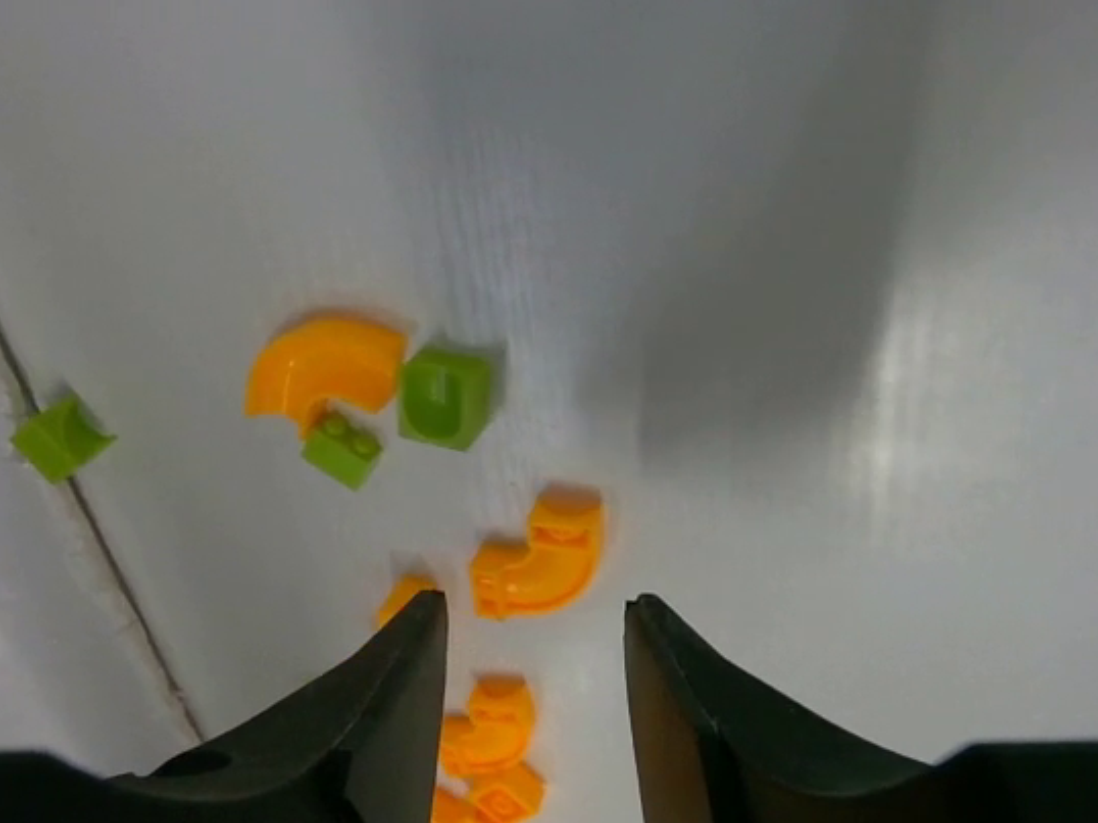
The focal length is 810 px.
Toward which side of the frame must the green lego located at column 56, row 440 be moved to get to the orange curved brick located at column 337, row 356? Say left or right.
Right
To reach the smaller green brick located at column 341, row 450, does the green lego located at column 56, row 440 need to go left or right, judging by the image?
Right
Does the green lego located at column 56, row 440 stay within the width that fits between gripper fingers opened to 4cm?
Yep
